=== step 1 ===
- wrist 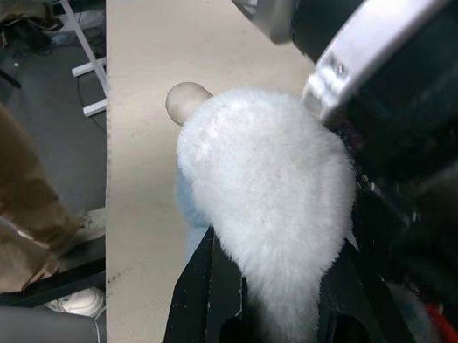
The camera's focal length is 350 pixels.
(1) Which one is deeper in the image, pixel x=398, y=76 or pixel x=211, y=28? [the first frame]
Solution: Pixel x=211, y=28 is the more distant one.
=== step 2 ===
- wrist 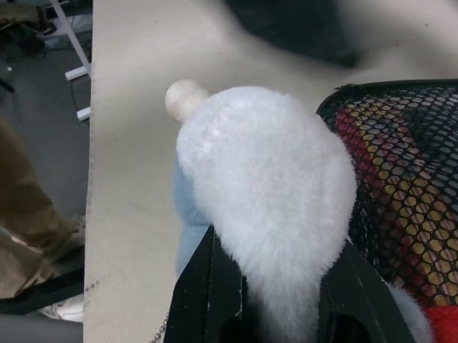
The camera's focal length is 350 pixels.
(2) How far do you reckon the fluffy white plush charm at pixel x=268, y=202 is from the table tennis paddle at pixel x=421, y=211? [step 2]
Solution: 86 millimeters or so.
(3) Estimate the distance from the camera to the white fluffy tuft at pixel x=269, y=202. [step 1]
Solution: Depth: 64 millimeters.
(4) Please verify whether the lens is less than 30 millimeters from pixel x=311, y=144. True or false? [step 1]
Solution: false
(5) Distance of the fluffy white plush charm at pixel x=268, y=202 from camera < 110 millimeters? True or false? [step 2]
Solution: true
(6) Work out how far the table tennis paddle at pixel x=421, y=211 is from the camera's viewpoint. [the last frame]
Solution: It's about 122 millimeters away.
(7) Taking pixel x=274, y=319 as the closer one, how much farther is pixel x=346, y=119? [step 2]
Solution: Pixel x=346, y=119 is farther by 102 millimeters.
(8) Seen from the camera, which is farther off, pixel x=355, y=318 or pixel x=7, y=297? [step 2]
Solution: pixel x=7, y=297
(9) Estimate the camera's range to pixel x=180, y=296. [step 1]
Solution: It's 63 millimeters away.
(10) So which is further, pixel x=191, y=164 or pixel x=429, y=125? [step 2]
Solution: Pixel x=429, y=125 sits farther back.
